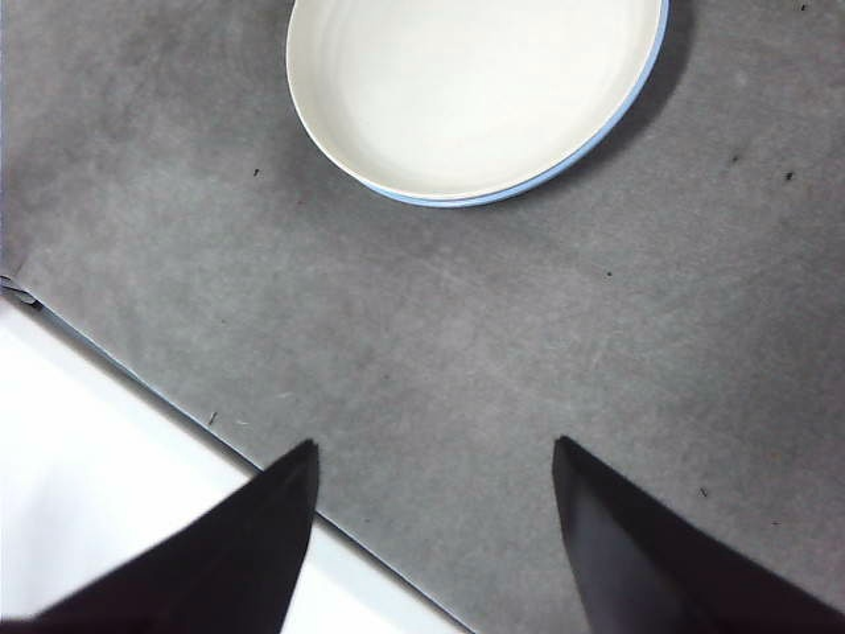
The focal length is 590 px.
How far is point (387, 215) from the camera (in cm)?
34.5
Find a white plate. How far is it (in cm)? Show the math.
Pixel: (446, 102)
Edge pixels: (295, 103), (630, 103)
Span in pixels = 630 - 295 = 335 px
Actual span ≈ 18.3 cm
Distance from the camera = focal length * actual span / span in pixels = 590 * 18.3 / 335 = 32.2 cm
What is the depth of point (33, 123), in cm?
47.8
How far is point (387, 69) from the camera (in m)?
0.36
